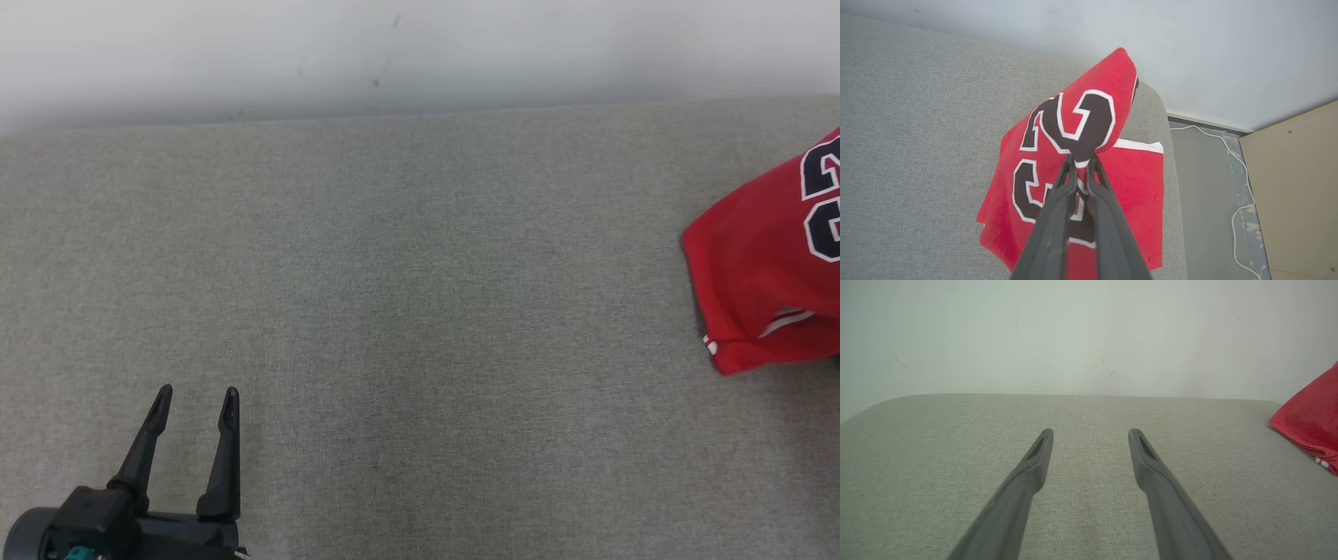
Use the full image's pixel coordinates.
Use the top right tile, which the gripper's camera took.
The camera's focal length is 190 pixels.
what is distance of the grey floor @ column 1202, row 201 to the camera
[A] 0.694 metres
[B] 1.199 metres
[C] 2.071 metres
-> A
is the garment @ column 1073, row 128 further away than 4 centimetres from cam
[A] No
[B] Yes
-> B
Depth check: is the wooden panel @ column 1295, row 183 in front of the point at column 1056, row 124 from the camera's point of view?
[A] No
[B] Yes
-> A
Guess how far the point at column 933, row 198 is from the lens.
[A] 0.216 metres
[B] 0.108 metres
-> A
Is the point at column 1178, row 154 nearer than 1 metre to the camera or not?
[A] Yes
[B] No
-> A
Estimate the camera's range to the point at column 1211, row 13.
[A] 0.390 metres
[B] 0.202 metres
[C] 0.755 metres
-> A
